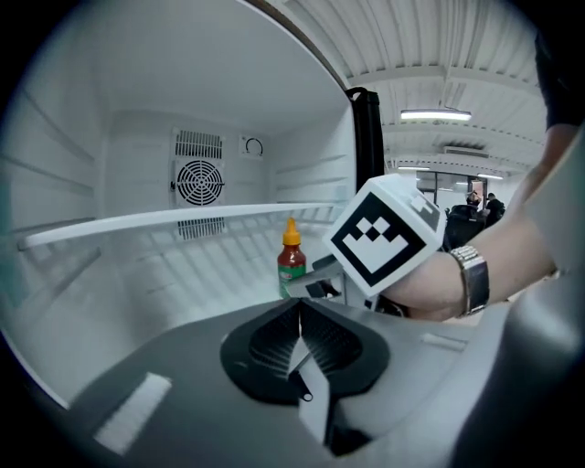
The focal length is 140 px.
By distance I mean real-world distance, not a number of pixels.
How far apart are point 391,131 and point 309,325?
3.939 m

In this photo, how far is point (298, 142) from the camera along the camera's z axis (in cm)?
26.5

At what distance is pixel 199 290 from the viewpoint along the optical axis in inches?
9.11

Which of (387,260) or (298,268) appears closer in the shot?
(387,260)

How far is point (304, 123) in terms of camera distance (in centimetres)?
24.3

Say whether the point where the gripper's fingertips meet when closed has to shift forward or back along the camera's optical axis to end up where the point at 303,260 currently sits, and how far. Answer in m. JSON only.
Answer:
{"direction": "forward", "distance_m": 0.140}

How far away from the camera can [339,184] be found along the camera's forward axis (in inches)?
9.18

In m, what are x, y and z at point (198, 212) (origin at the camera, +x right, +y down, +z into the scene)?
(-0.068, -0.014, 0.084)

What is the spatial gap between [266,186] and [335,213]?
0.182m

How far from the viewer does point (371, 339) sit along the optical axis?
50mm

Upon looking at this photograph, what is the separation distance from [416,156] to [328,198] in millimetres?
5494

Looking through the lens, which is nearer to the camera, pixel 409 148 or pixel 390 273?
pixel 390 273

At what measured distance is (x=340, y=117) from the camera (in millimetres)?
201

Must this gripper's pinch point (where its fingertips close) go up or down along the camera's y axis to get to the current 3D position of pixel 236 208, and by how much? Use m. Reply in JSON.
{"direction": "up", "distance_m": 0.072}

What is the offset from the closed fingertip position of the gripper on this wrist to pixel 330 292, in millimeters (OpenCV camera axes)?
(30, 13, 35)

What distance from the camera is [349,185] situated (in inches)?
8.79

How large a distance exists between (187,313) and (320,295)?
0.863ft

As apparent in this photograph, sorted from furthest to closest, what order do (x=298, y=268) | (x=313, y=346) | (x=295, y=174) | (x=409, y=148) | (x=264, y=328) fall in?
(x=409, y=148) > (x=295, y=174) > (x=298, y=268) > (x=313, y=346) > (x=264, y=328)

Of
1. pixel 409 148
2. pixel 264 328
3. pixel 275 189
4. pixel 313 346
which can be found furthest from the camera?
pixel 409 148

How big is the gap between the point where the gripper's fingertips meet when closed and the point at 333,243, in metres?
0.050

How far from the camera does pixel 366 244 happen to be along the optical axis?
9.3 centimetres

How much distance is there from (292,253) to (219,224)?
15.6 cm

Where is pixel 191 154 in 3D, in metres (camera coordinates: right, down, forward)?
(-0.184, -0.138, 0.190)

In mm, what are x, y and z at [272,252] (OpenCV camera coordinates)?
(-62, 55, 365)

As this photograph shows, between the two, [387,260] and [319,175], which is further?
[319,175]

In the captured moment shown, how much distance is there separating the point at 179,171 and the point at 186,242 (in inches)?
4.89

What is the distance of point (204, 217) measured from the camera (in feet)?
0.289
